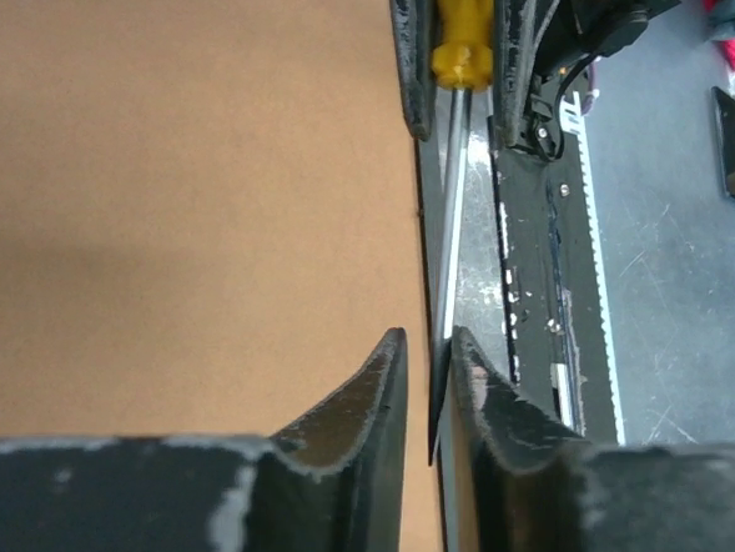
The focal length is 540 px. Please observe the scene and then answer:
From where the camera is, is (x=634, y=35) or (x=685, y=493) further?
(x=634, y=35)

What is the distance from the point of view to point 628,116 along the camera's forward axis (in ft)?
1.842

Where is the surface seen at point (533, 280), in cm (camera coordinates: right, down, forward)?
(13.8, 0.4, 43.5)

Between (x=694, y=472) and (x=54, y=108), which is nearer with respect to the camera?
(x=694, y=472)

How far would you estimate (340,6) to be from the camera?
36.3cm

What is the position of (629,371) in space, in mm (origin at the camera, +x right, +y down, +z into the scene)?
(244, 89, 477)

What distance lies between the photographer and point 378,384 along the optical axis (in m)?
0.101

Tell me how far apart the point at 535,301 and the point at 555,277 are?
0.112ft

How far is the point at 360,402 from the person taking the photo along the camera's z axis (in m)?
0.093

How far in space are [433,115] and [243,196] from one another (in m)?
0.189

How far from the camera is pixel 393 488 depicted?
9.5 centimetres

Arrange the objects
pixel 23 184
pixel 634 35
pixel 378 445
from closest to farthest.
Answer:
pixel 378 445
pixel 23 184
pixel 634 35

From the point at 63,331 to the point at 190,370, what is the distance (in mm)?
56

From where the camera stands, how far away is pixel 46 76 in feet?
0.871

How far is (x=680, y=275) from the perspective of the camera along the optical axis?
554mm

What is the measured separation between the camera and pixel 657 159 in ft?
1.892

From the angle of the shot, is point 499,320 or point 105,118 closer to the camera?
point 105,118

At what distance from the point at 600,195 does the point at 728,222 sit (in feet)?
0.886

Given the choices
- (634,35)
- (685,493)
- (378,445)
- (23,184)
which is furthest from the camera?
(634,35)

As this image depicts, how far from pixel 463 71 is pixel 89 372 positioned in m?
0.212

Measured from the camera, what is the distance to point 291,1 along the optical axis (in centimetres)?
34.3

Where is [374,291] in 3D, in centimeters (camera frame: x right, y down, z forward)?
(0.6, 1.0, 33.3)

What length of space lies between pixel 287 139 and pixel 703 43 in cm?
69.4
